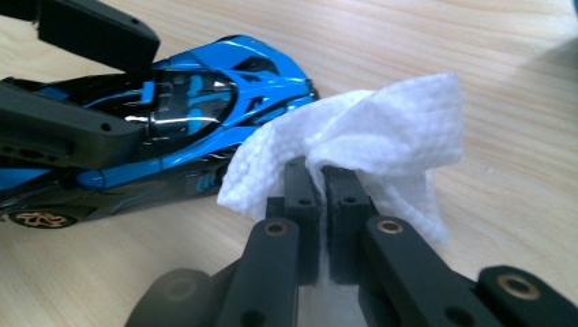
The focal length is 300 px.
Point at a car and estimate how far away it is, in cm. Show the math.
Pixel: (211, 91)
Edges: (143, 70), (168, 200)
Size in pixels = √((168 − 143)² + (200 − 70)²) = 132 px
Real size ≈ 5.4 cm
Depth = focal length × real size ÷ size in pixels = 300 × 5.4 ÷ 132 = 12.3 cm
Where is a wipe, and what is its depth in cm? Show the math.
Pixel: (383, 132)
Edges: (254, 132), (457, 160)
Size in pixels = √((457 − 254)² + (160 − 132)²) = 205 px
Real size ≈ 5.4 cm
Depth = focal length × real size ÷ size in pixels = 300 × 5.4 ÷ 205 = 7.9 cm
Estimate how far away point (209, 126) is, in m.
0.113
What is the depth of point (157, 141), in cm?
11.0
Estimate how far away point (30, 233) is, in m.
0.135
